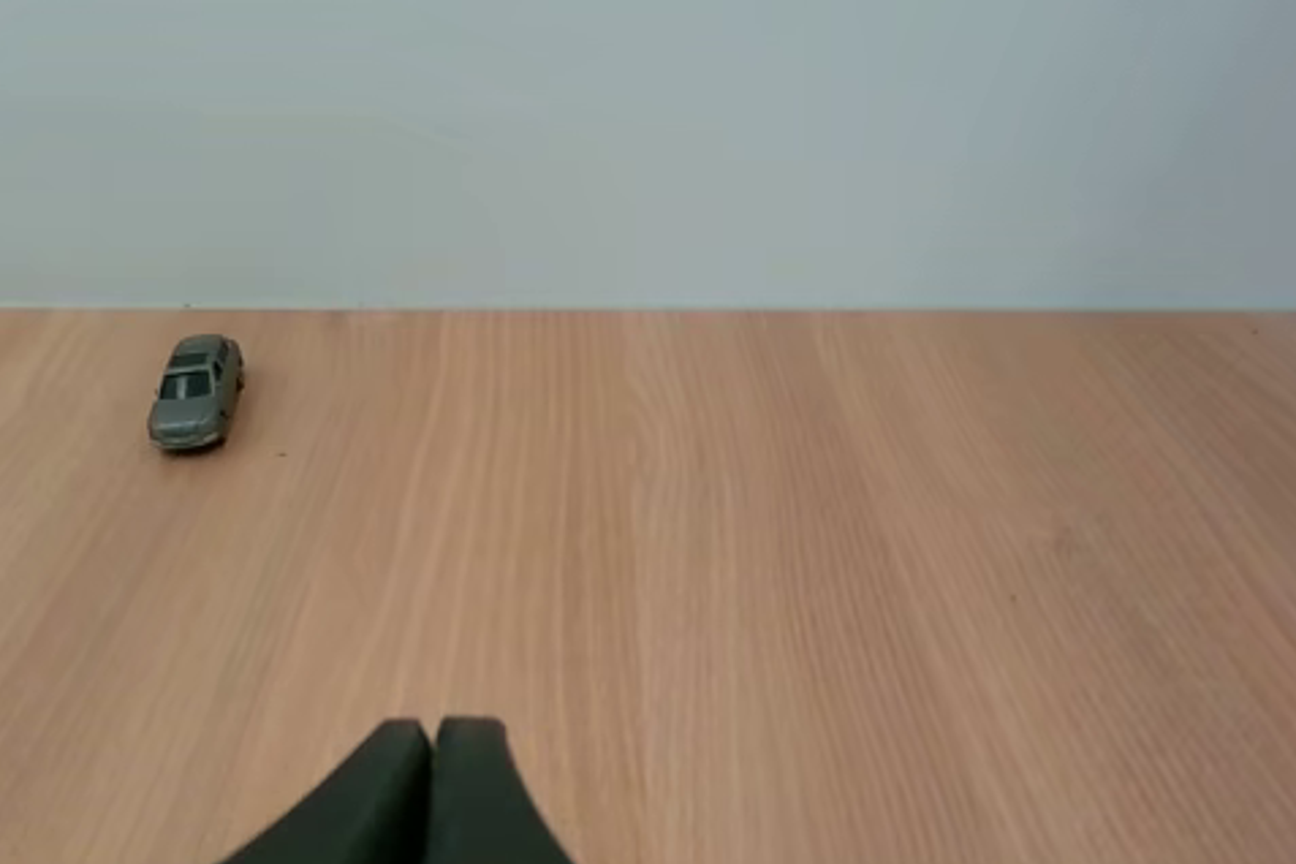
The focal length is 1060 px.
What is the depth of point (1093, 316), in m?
0.480
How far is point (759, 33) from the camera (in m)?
0.418
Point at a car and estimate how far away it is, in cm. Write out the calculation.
Position in the image: (202, 384)
Edges: (160, 381), (235, 406)
Span in the image = √((235 - 160)² + (406 - 381)²) = 79 px
Real span ≈ 2.9 cm
Depth = focal length · real span / span in the image = 1060 · 2.9 / 79 = 38.9 cm
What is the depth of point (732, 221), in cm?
46.5
